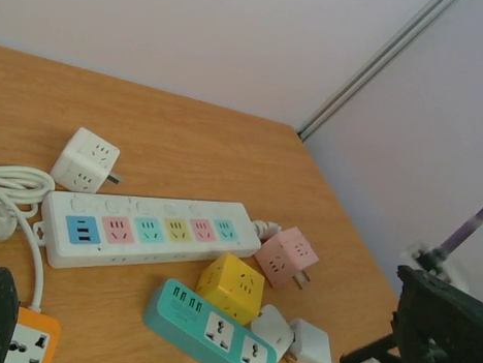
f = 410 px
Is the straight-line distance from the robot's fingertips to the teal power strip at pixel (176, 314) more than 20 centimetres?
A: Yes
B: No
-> A
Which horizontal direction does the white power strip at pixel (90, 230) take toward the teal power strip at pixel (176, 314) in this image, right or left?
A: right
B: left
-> A
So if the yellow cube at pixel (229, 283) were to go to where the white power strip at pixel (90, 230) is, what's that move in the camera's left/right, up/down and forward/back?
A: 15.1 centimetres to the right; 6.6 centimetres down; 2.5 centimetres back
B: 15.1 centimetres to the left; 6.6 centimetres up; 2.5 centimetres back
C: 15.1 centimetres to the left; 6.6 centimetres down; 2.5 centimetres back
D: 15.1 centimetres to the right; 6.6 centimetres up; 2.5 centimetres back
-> B
